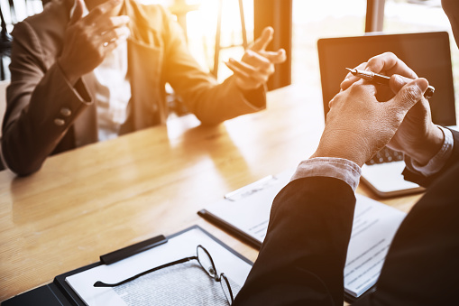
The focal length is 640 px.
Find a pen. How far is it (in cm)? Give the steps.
Position in the image: (383, 79)
Edge pixels: (346, 69), (433, 93)
Span in the image = √((433 − 346)² + (93 − 69)²) = 90 px
True span ≈ 11.6 cm
Distance from the camera = focal length × true span ÷ span in the image = 640 × 11.6 ÷ 90 = 82.5 cm
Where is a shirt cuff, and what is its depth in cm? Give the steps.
Position in the image: (330, 170)
Edge pixels: (298, 166), (361, 172)
Span in the image = √((361 − 298)² + (172 − 166)²) = 63 px
True span ≈ 7.5 cm
Distance from the camera = focal length × true span ÷ span in the image = 640 × 7.5 ÷ 63 = 76.2 cm
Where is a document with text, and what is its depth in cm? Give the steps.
Position in the image: (362, 236)
Edge pixels: (207, 206), (388, 247)
Span in the image = √((388 − 207)² + (247 − 206)²) = 186 px
True span ≈ 29.2 cm
Distance from the camera = focal length × true span ÷ span in the image = 640 × 29.2 ÷ 186 = 100.5 cm
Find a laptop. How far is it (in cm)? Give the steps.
Position in the image: (420, 62)
Edge pixels: (386, 35), (402, 194)
Span in the image = √((402 − 386)² + (194 − 35)²) = 160 px
True span ≈ 27.5 cm
Distance from the camera = focal length × true span ÷ span in the image = 640 × 27.5 ÷ 160 = 110.0 cm
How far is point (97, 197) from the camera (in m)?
1.103
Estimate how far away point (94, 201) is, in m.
1.088
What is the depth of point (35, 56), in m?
1.377
